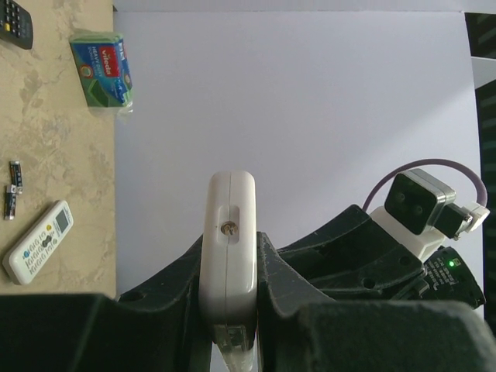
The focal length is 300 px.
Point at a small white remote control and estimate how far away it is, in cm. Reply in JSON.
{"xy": [25, 260], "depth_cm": 36.7}
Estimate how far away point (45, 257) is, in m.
0.404
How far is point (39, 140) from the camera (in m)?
0.432
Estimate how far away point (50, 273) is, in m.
0.452
